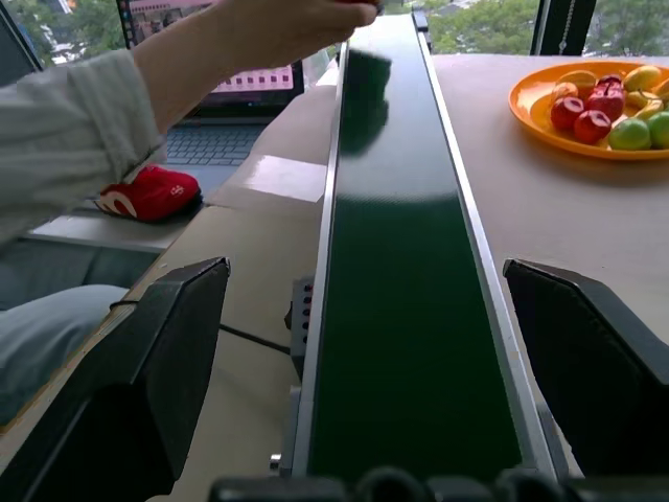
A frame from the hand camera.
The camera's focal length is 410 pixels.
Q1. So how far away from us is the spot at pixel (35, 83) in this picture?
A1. 0.272 m

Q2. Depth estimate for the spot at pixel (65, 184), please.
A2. 0.284 m

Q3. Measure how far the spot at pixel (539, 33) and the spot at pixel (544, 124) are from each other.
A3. 0.493 m

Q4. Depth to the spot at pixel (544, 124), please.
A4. 0.419 m

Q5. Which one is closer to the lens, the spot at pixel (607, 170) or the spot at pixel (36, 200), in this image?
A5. The spot at pixel (36, 200)

